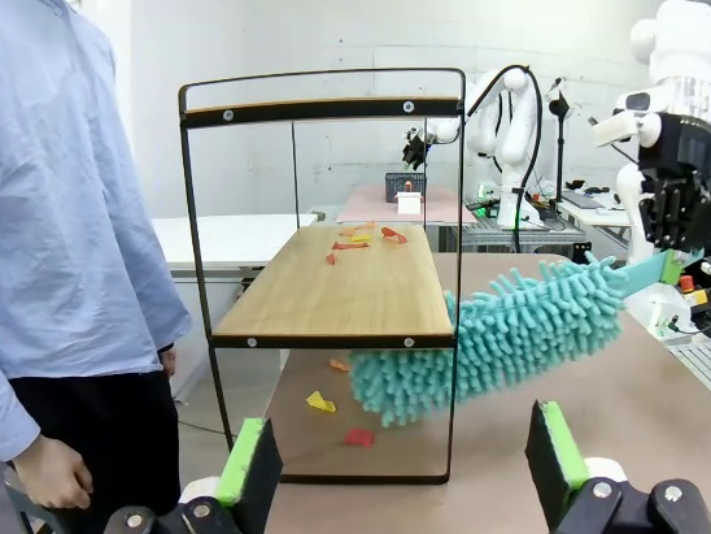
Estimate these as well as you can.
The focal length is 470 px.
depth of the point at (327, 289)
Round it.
Roughly 19 inches from the viewpoint.
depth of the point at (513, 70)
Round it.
Roughly 72 inches from the viewpoint.
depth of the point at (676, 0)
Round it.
Roughly 16 inches from the viewpoint.
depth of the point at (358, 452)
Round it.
Roughly 18 inches from the viewpoint.
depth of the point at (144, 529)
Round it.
Roughly 3 inches from the viewpoint.
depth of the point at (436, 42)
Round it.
Roughly 130 inches from the viewpoint.
